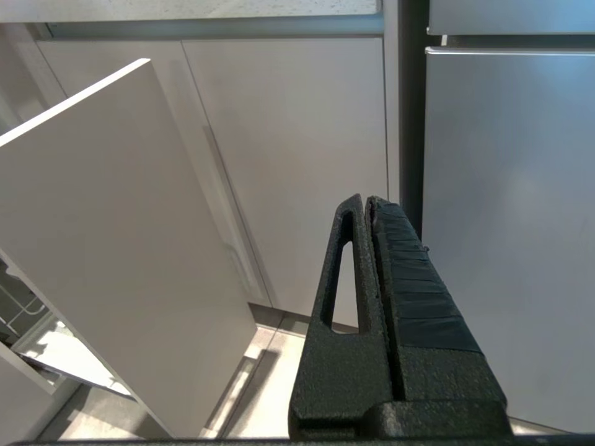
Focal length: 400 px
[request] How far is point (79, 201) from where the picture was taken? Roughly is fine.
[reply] 504 millimetres
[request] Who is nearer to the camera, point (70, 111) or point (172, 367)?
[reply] Point (70, 111)
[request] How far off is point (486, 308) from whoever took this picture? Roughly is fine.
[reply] 596 millimetres
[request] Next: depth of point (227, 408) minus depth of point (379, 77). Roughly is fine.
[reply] 434 millimetres
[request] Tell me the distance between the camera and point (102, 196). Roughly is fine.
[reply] 530 millimetres
